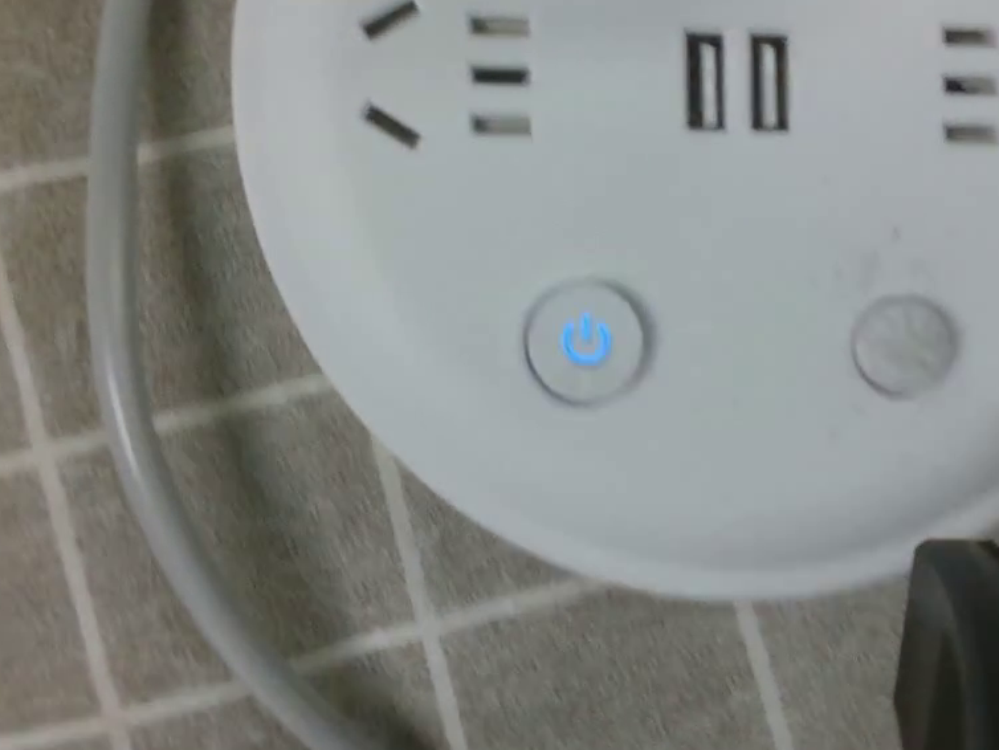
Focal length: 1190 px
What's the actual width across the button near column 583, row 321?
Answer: 1.5 centimeters
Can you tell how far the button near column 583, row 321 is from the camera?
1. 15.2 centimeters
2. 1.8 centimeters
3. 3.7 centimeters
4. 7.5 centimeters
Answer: 1
